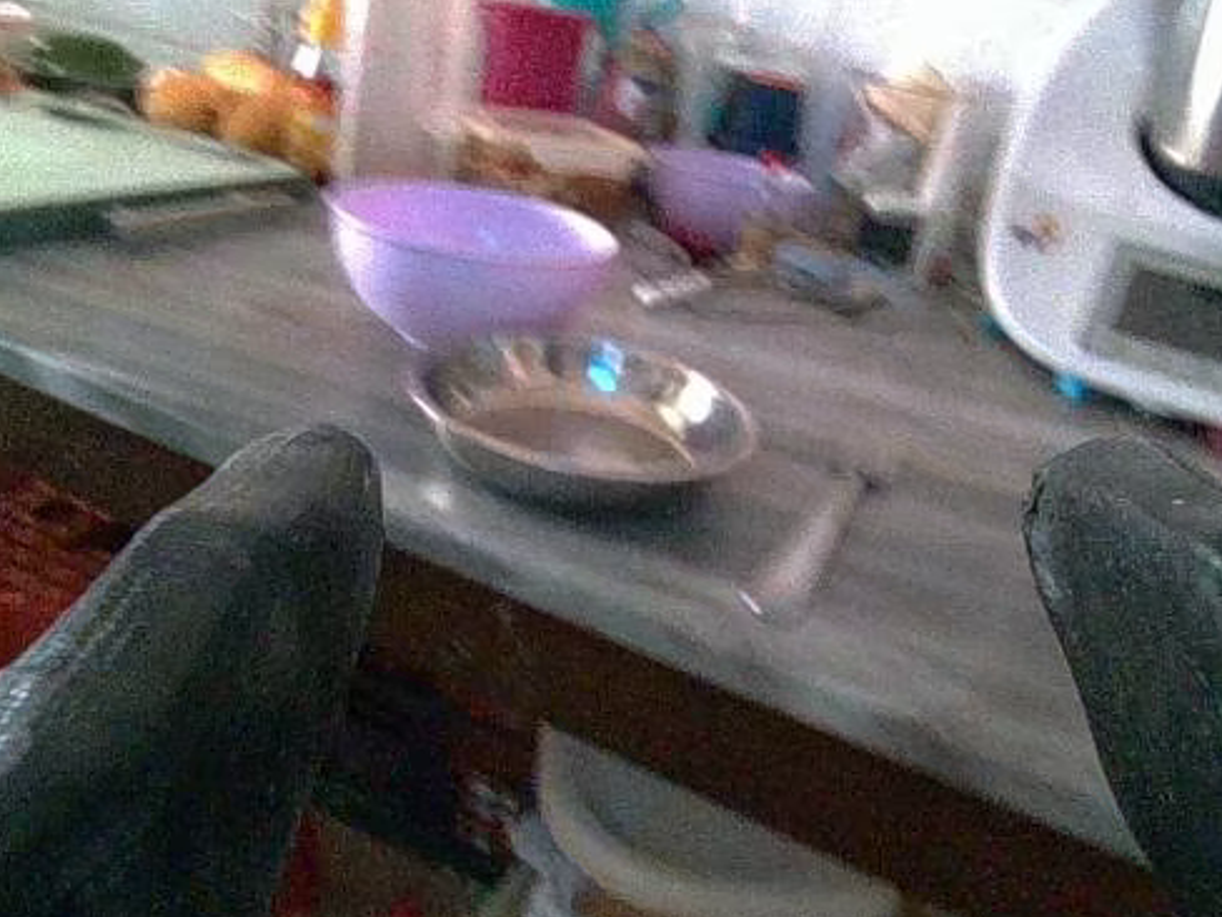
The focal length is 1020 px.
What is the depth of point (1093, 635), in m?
0.088
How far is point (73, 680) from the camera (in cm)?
5.9
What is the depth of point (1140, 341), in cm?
60.2
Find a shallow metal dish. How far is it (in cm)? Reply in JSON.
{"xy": [557, 419], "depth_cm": 42.7}
